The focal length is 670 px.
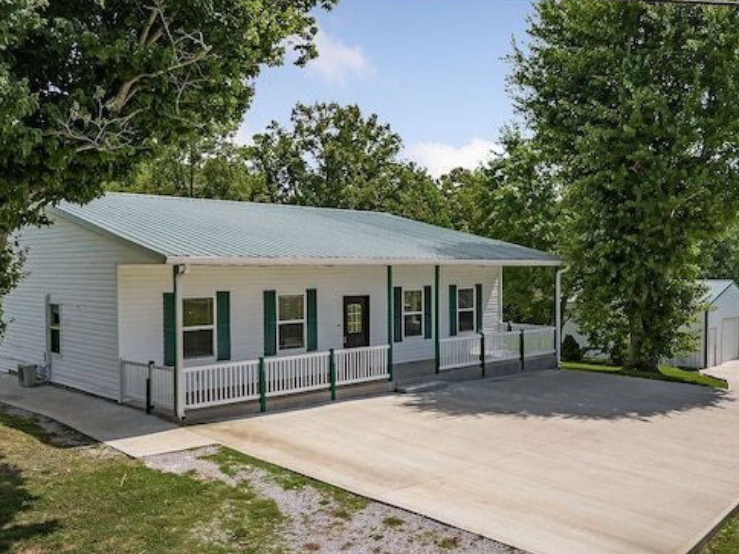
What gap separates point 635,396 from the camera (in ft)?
48.4

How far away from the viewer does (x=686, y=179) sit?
55.4ft

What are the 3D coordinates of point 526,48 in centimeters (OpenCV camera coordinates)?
(479, -700, 2025)

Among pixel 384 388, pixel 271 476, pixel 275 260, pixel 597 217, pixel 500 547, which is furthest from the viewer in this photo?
pixel 597 217

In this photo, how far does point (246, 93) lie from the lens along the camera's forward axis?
30.8 ft

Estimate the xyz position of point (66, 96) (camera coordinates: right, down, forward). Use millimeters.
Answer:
(-3474, -2067, 7795)

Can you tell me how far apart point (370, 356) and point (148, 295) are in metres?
4.87

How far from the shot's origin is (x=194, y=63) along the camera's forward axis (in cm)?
802

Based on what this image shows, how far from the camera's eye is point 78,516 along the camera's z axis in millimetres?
7423

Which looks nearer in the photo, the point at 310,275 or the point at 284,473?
the point at 284,473

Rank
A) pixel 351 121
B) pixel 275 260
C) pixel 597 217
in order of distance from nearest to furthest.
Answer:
pixel 275 260 < pixel 597 217 < pixel 351 121

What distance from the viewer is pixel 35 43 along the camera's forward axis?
26.1ft

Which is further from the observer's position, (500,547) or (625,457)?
(625,457)

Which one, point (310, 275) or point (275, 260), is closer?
point (275, 260)

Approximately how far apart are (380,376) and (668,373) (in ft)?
38.7

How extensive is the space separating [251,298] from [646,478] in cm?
917

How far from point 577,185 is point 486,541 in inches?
517

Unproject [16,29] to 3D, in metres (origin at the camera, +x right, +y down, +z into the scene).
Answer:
(-3.59, -2.52, 6.94)

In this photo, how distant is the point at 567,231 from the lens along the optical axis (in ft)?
64.3

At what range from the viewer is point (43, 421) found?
1179 cm

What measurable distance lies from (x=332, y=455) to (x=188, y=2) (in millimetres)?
6337

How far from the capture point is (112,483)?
28.0ft

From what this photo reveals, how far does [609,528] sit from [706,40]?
14469 mm
